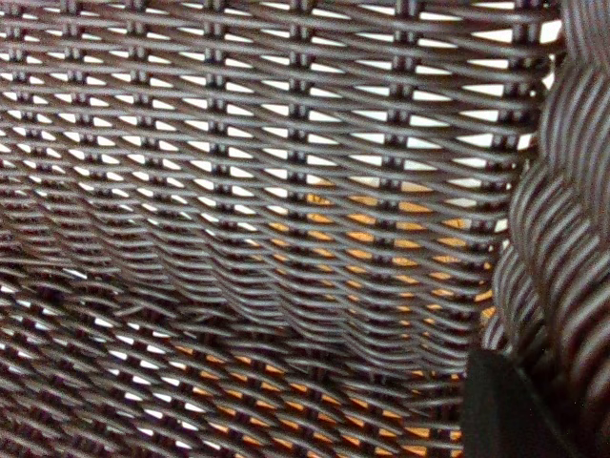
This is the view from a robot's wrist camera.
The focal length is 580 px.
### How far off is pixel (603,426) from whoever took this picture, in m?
Around 0.104 m

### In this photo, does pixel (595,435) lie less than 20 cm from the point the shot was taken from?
Yes

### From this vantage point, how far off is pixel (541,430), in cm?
Around 9.2 cm

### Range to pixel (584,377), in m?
Around 0.111 m

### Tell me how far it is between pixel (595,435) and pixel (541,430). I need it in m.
Around 0.022 m

